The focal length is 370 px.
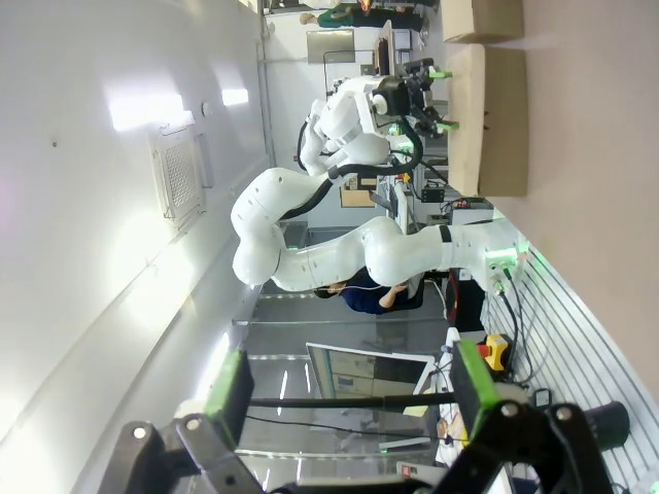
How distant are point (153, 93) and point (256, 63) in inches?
128.71

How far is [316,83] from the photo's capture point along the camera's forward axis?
17.679 ft

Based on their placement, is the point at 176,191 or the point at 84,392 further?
the point at 176,191

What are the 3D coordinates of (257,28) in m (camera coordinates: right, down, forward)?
(-1.153, -3.631, 5.103)

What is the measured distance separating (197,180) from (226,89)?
4.748ft

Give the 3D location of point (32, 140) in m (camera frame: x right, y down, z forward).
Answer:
(-1.414, -0.541, 1.293)

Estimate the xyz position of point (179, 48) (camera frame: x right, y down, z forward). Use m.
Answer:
(-1.334, -1.826, 2.750)

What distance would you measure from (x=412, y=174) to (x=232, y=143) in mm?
2692

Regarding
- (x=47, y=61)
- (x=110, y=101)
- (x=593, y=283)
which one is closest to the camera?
(x=593, y=283)

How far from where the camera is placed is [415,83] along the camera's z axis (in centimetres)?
60.2

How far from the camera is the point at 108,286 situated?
1940 millimetres

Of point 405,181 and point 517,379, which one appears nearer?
point 517,379

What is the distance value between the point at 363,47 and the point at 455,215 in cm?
400.1

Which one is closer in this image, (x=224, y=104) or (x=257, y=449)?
(x=257, y=449)

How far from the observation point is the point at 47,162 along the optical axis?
1.416 m

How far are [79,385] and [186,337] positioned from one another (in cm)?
136.7

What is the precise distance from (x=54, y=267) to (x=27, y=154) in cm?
57.1

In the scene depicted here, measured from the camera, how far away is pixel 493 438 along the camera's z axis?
0.302ft

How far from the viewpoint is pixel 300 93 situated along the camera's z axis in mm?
5476

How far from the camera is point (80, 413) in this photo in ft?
5.046

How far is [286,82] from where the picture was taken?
541.2 centimetres

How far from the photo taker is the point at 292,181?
819 mm

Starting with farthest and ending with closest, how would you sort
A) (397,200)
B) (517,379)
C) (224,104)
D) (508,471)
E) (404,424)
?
(224,104), (404,424), (397,200), (517,379), (508,471)
